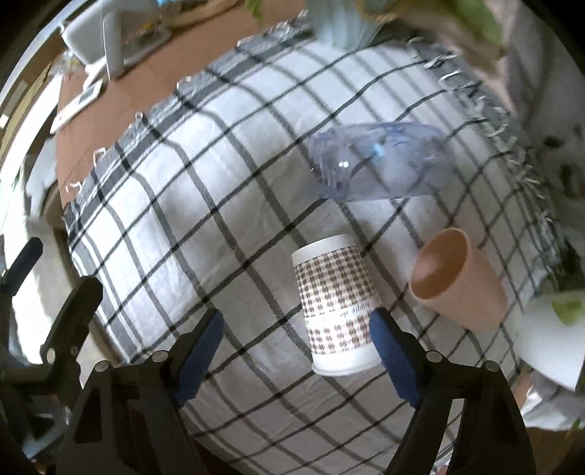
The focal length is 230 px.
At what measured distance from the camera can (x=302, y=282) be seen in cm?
16.6

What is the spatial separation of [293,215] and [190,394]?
0.560 feet

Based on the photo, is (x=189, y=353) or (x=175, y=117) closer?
(x=189, y=353)

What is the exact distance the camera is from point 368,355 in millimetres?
134

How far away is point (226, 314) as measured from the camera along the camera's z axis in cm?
20.2

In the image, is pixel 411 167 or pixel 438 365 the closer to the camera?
pixel 438 365

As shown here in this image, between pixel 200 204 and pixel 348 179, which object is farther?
pixel 200 204

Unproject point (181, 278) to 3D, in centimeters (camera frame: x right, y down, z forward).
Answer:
(-11.3, 2.7, 20.3)

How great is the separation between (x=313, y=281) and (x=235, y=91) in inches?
9.26

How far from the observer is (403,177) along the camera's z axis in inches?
6.17

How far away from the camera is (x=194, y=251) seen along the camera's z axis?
0.204m

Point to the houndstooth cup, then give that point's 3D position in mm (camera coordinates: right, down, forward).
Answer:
(335, 307), at (27, 37, 146)

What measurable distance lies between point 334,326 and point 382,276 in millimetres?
88

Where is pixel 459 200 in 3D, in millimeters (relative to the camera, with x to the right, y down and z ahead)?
(196, -61, 212)

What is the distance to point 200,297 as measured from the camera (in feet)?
0.664

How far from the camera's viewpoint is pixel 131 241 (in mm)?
204

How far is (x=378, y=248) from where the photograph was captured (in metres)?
0.208

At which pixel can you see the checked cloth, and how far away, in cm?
(219, 190), 20.7 cm

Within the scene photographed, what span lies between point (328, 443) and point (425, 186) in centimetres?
29.7
